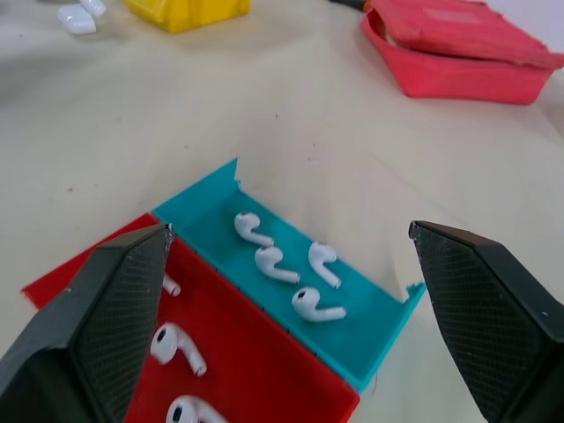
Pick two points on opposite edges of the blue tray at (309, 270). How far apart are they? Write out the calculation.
Physical size ≈ 14.8 cm
Opposite edges: (201, 181), (394, 340)
Size in the image = √((394 − 201)² + (340 − 181)²) = 250 px
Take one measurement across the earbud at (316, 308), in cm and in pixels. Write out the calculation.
Physical size ≈ 2.4 cm
Opposite edges: (295, 294), (333, 319)
Size in the image = √((333 − 295)² + (319 − 294)²) = 45 px
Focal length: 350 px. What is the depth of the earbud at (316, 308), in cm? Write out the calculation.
Depth = focal length × physical size ÷ size in the image = 350 × 2.4 ÷ 45 = 18.7 cm
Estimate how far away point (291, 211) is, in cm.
26.0
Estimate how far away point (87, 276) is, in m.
0.067
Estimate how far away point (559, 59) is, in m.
0.411
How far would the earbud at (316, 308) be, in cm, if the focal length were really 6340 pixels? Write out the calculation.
Depth = focal length × physical size ÷ size in the image = 6340 × 2.4 ÷ 45 = 338.1 cm
